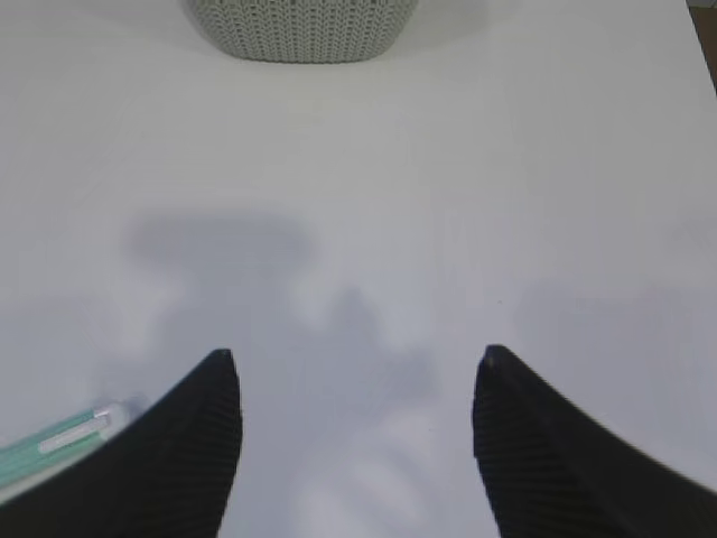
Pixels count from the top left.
In this image, the basket near (297, 29) sits on the gripper's left.
In this image, the teal knife near (50, 448) sits on the gripper's left.
Along the tool axis, the teal knife near (50, 448) sits beyond the tool tip by 0.089 m.
Along where the gripper points, the separation between its tips and the basket near (297, 29) is 0.235 m.
